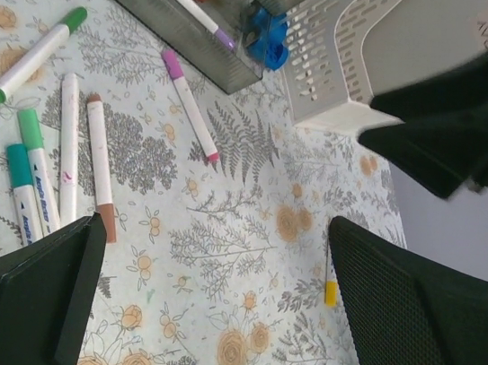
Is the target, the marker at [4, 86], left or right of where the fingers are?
Left.
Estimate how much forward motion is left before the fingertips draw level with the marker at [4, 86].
Roughly 13.7 cm.
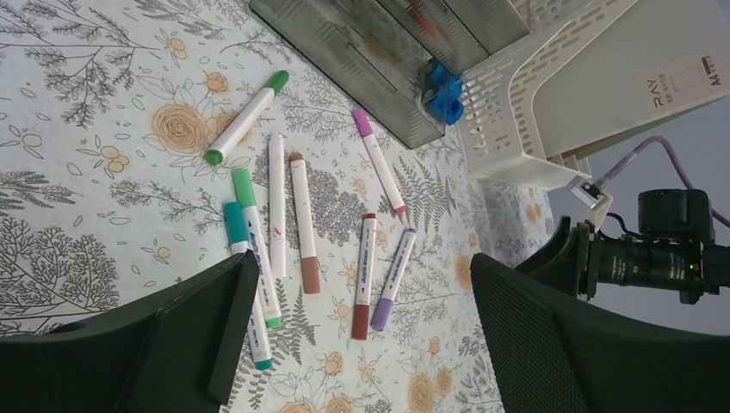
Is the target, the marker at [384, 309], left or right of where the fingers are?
Right.
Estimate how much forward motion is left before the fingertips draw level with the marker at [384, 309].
Roughly 7.4 cm.
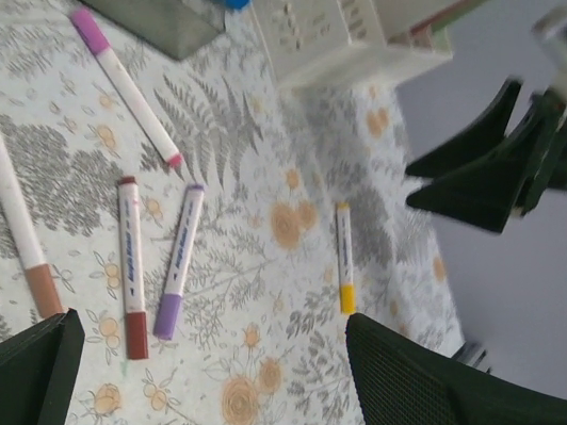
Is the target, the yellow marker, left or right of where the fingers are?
Right.
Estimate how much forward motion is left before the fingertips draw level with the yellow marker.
Roughly 24.4 cm.
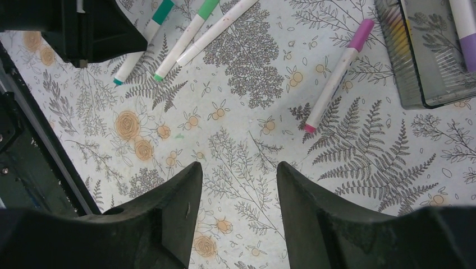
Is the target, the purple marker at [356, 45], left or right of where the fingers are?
Right.
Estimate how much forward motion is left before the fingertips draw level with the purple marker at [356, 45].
Roughly 13.9 cm.
